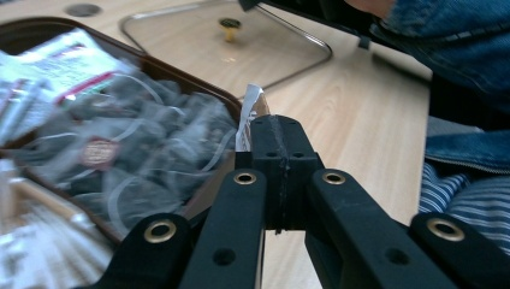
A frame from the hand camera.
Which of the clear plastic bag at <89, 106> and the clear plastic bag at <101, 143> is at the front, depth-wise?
The clear plastic bag at <101, 143>.

